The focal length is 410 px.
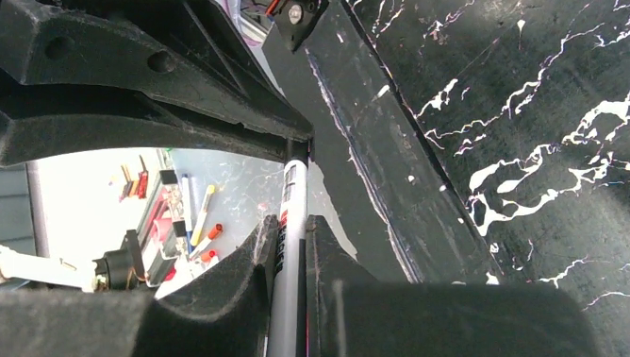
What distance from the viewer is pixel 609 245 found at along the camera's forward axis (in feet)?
0.716

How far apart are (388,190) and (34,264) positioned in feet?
2.438

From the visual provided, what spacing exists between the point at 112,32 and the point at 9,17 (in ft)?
0.081

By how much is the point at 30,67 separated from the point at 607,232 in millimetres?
265

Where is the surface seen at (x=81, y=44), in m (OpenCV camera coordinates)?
(-0.066, -0.038, 0.114)

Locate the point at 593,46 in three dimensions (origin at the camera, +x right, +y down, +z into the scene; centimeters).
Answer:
(14.9, -7.0, 21.6)

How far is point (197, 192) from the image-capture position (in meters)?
0.690

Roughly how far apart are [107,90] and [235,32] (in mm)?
68

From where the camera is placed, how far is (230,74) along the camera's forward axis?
0.171m

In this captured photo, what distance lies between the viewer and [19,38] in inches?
4.09

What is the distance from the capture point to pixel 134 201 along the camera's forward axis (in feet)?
7.191

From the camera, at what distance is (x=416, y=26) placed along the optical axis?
0.306 meters

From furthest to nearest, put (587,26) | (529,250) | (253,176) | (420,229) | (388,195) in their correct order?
(253,176), (388,195), (420,229), (529,250), (587,26)

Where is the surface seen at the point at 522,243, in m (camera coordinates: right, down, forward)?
(0.130, 0.041, 0.256)

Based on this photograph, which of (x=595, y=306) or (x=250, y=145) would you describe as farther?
(x=595, y=306)

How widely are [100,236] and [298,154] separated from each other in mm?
2166

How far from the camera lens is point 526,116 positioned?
247 mm

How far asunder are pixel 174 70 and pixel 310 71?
28.5 cm

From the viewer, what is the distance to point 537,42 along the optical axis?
0.785 ft

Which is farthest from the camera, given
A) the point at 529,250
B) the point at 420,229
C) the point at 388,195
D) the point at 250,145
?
the point at 388,195

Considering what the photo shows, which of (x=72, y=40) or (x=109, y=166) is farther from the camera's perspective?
(x=109, y=166)

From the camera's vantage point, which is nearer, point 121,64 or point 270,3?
point 121,64

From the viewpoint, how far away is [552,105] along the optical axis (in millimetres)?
235
